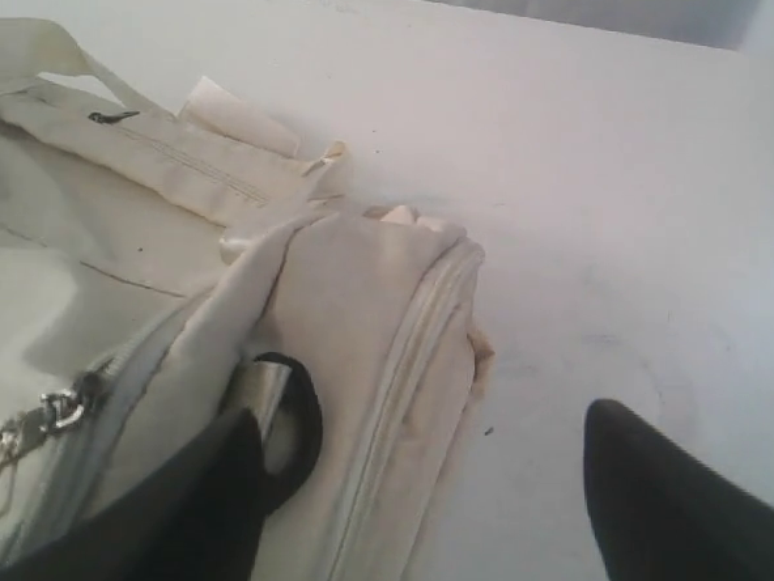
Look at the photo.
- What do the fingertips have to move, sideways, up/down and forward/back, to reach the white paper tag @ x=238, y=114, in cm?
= left by 13.0; up by 2.2; forward by 40.8
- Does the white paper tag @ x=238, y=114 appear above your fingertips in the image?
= yes
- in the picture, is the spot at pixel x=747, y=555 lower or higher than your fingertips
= lower
